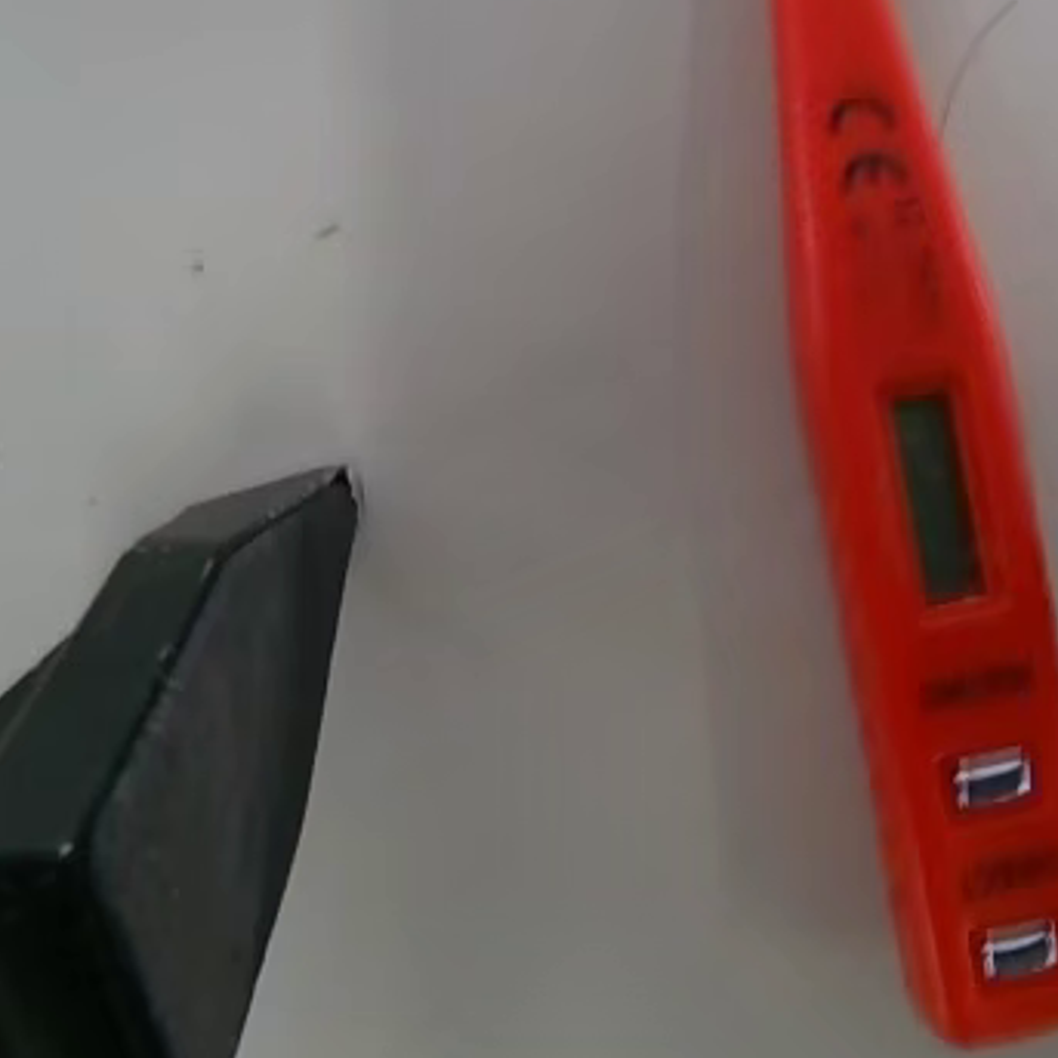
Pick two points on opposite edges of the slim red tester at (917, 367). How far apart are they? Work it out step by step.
Actual size ~ 1.6 cm
Edges: (800, 389), (1000, 353)
Apparent size = sqrt((1000 - 800)**2 + (389 - 353)**2) = 203 px
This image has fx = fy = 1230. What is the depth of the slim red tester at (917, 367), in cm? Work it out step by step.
Depth = focal length * actual size / apparent size = 1230 * 1.6 / 203 = 9.7 cm
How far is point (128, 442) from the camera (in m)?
0.104
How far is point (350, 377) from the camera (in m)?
0.105
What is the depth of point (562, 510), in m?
0.106
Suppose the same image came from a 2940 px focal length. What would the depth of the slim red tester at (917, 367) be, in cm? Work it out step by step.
Depth = focal length * actual size / apparent size = 2940 * 1.6 / 203 = 23.2 cm
